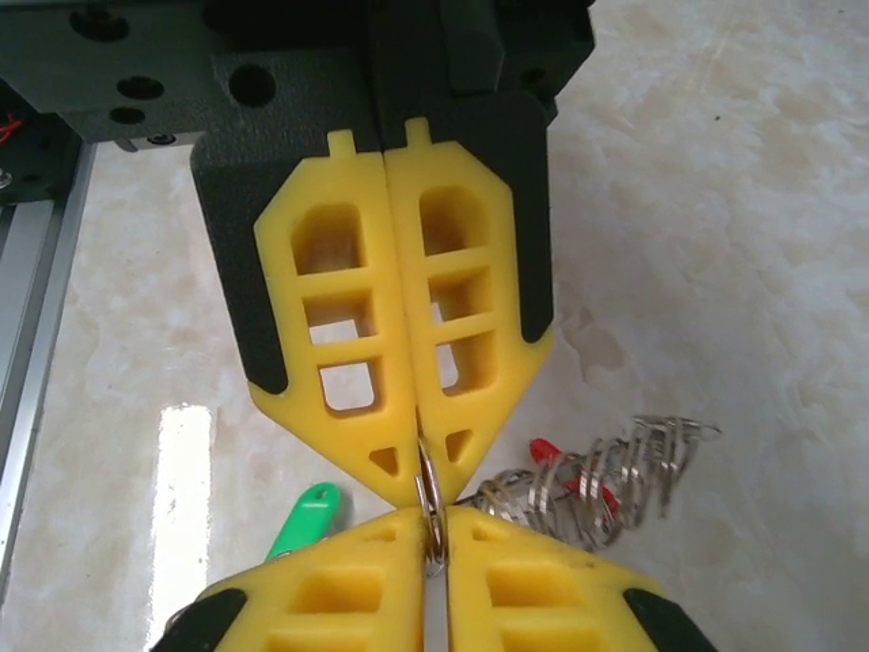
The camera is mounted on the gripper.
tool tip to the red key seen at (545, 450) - 16.4 centimetres.
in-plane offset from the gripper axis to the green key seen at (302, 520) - Left by 5.4 centimetres, then down by 9.2 centimetres.
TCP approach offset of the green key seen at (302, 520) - 9.4 centimetres.
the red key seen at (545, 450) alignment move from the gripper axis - Right by 5.1 centimetres, then down by 8.5 centimetres.
